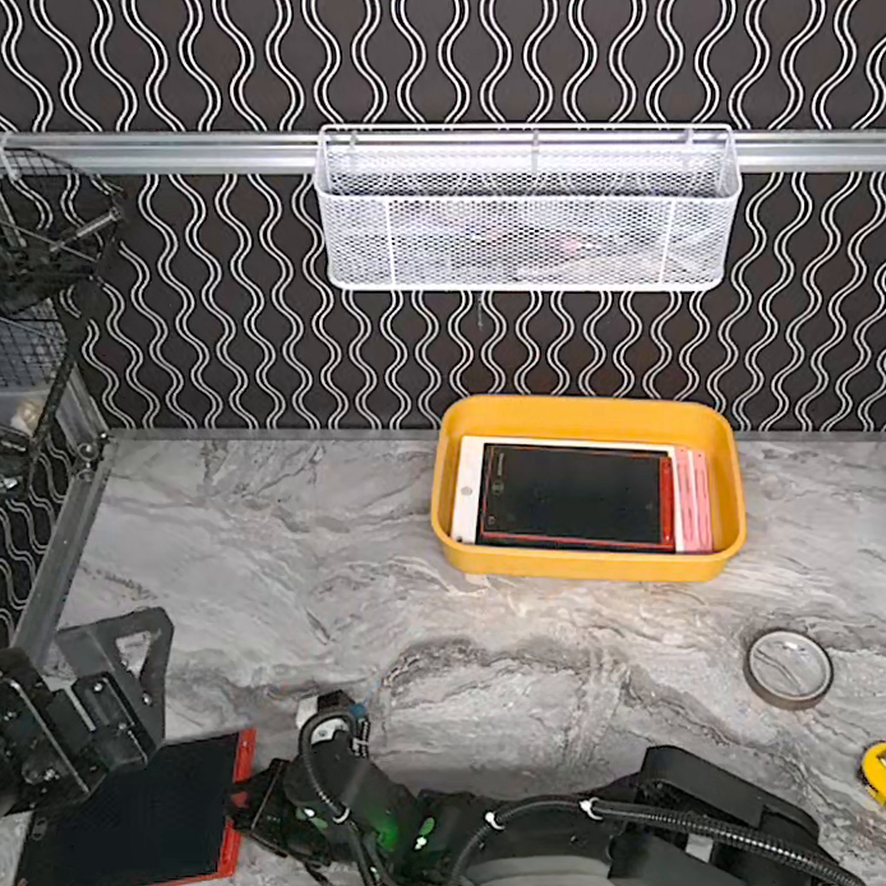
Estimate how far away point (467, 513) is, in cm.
112.1
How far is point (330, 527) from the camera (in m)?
1.139
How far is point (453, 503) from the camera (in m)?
1.126
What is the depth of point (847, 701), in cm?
99.5
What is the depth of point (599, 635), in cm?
104.3
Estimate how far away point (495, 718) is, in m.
0.980
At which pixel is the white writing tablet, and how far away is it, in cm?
(471, 452), 118.0 cm
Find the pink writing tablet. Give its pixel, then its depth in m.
(695, 511), 1.125 m
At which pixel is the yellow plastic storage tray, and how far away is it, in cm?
(711, 428), 115.2 cm
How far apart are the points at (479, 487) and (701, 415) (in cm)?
28.8
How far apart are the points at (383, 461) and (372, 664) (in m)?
0.299
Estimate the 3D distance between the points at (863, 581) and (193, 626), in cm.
75.5
